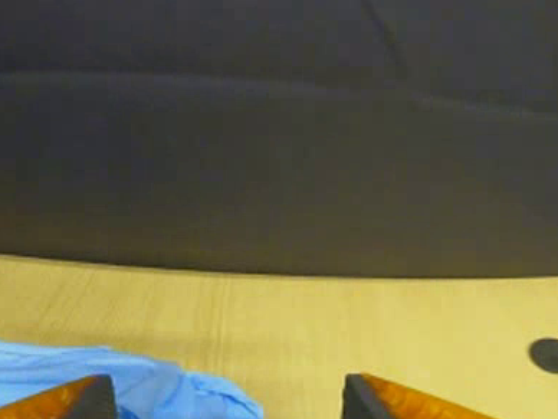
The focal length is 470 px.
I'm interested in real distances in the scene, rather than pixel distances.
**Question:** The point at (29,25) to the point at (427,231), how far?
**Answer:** It comes to 359 millimeters.

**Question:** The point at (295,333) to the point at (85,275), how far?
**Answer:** It comes to 208 millimeters.

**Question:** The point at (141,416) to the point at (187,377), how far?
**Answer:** It comes to 52 millimeters.

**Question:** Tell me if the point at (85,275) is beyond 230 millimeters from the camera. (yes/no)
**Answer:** Yes.

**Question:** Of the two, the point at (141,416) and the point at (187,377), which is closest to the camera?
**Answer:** The point at (141,416) is nearer.

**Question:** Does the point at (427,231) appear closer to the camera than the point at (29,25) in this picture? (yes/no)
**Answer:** No.

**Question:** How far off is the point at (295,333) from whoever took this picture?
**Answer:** Somewhere near 370 millimeters.

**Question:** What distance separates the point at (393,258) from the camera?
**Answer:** That's 420 millimeters.

